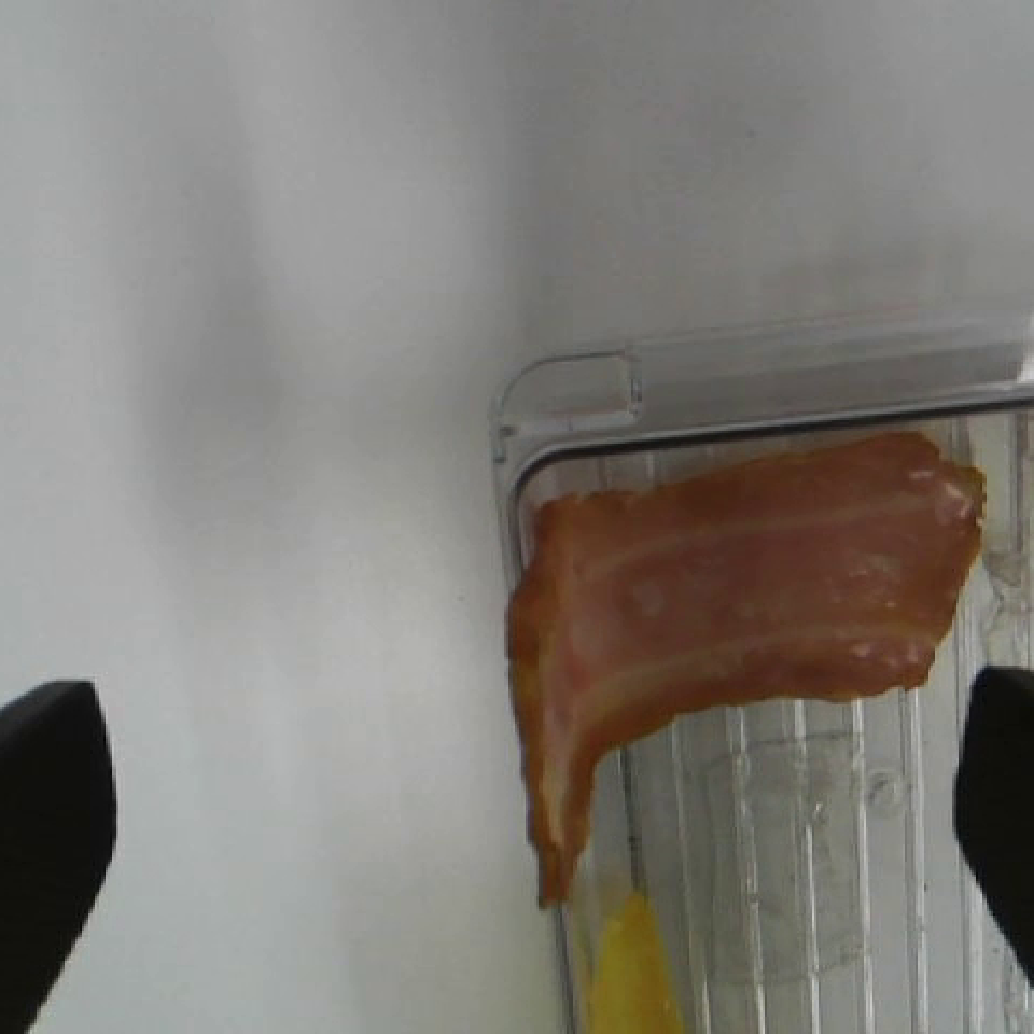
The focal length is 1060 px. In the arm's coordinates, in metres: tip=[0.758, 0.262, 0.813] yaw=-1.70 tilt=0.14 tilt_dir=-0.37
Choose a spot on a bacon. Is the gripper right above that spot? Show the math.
Bacon: pixel (744, 606)
Spot straight below the gripper: (530, 717)
Error right in the image ≈ 0.044 m
Error up in the image ≈ -0.009 m, ignoring height (the point only appears above the landing spot because of the viewpoint)
Image right, in the arm's axes = (cos(yaw), sin(yaw)) = (cos(-1.70), sin(-1.70)) = (-0.129, -0.992)
Image up, in the arm's axes = (-sin(yaw), cos(yaw)) = (0.992, -0.129)
Move = error right × image right + error up × image up = 0.044 × (-0.129, -0.992) + (-0.009) × (0.992, -0.129) = (-0.015, -0.042) m
Goal = tip + move = (0.758, 0.262) + (-0.015, -0.042) = (0.743, 0.220) m
Distance to move = √((-0.015)² + (-0.042)²) = 0.045 m
Lined up (within 0.02 m)? 0.045 ≥ 0.02, so no
